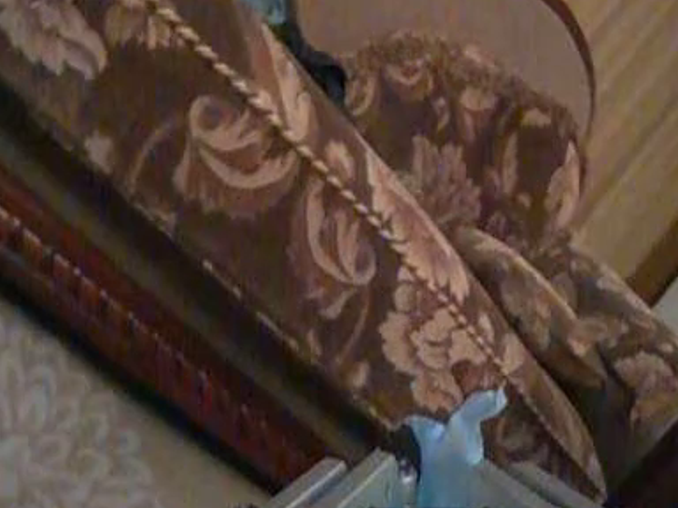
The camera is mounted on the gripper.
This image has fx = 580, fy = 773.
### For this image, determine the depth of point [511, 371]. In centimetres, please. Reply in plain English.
Around 93 centimeters.

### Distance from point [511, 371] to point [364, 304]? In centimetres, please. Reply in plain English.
I'd say 30 centimeters.

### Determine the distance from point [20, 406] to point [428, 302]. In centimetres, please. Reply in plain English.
About 55 centimeters apart.

